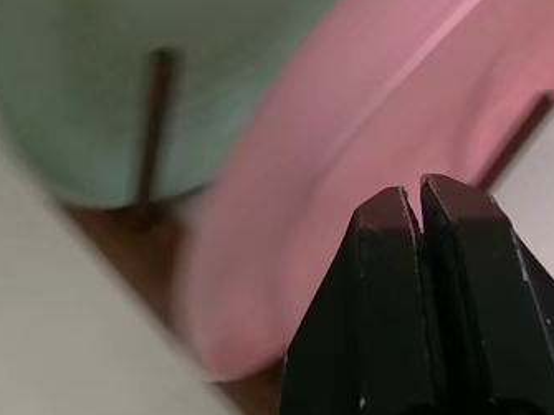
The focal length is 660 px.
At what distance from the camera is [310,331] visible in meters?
0.066

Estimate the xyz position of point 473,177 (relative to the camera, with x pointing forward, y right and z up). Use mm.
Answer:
(211, 65, 10)

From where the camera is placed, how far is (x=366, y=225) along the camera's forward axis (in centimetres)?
7.6

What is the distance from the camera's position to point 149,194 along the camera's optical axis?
209mm

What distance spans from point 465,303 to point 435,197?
19mm

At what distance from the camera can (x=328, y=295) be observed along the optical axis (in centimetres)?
6.9

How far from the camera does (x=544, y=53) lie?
7.13 inches

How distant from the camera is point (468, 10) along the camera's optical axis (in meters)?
0.083

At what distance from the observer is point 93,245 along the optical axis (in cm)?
24.3

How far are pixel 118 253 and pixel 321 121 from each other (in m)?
0.148

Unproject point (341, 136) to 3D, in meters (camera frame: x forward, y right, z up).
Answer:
(0.087, 0.009, 0.010)

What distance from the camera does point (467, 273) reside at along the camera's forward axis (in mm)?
66

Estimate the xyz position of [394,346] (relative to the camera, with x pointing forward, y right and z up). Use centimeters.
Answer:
(6.2, 1.1, -1.3)

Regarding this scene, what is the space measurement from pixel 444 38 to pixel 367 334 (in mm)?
43

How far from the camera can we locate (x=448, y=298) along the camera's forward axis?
0.068 metres
